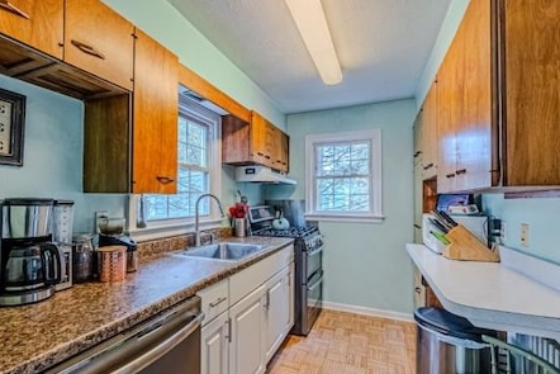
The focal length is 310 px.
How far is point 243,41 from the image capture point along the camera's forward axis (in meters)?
2.37

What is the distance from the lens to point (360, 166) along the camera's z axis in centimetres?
391

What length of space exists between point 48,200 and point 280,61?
215 centimetres

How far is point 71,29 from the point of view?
1.12 meters

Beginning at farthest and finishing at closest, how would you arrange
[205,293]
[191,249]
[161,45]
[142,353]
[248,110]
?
[248,110]
[191,249]
[161,45]
[205,293]
[142,353]

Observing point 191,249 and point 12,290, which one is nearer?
point 12,290

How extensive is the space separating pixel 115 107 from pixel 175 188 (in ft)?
1.72

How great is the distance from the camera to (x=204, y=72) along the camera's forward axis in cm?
229

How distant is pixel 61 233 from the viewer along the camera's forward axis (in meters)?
1.20

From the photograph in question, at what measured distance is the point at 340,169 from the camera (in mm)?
3994

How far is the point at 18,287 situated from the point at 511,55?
1.80 m

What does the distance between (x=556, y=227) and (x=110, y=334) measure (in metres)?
1.73

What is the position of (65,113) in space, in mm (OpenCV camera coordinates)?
(-1038, -351, 1402)

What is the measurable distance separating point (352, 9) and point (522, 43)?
1235 mm

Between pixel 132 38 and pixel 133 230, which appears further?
pixel 133 230

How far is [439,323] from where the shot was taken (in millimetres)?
1712

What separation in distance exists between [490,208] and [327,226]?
77.9 inches

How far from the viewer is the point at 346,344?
2875mm

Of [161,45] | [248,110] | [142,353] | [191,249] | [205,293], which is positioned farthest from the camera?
[248,110]

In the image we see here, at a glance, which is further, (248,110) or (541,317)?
(248,110)

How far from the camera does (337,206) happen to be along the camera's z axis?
13.1 feet

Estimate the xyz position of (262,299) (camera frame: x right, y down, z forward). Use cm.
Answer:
(-14, 80, 215)

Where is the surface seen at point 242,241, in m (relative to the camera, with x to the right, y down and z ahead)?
(-0.35, 0.48, 2.68)
